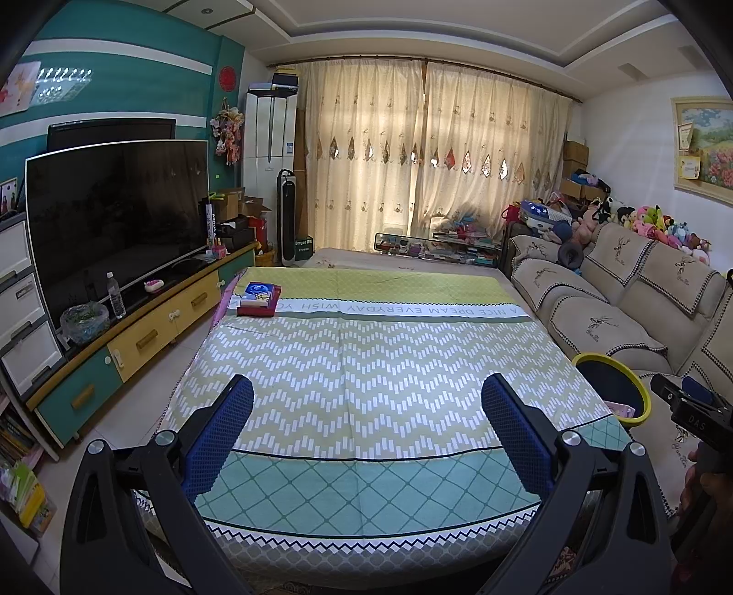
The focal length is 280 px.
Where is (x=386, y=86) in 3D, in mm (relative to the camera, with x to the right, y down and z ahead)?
(238, -2243, 2301)

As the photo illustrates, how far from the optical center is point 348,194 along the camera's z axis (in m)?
2.884

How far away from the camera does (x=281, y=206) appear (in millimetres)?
2396

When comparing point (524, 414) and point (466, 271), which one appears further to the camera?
point (466, 271)

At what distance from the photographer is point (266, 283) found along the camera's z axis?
58.8 centimetres

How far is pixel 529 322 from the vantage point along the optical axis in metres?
0.523

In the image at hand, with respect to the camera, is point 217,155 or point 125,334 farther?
point 217,155

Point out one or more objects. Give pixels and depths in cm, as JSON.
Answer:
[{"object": "chevron-pattern cloth", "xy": [367, 366], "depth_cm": 38.7}]

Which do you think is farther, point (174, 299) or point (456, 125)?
point (456, 125)

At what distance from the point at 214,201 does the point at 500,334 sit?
7.070 feet

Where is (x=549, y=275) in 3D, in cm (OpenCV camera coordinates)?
(126.8, -18.4, 163.3)

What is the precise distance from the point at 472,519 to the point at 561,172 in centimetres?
340.9

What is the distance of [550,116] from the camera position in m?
2.053

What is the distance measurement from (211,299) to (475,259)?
7.610ft

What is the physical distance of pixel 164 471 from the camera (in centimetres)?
4.9

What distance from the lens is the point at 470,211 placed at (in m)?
2.807

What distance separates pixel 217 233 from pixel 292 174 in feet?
2.977

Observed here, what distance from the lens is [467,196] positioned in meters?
2.744
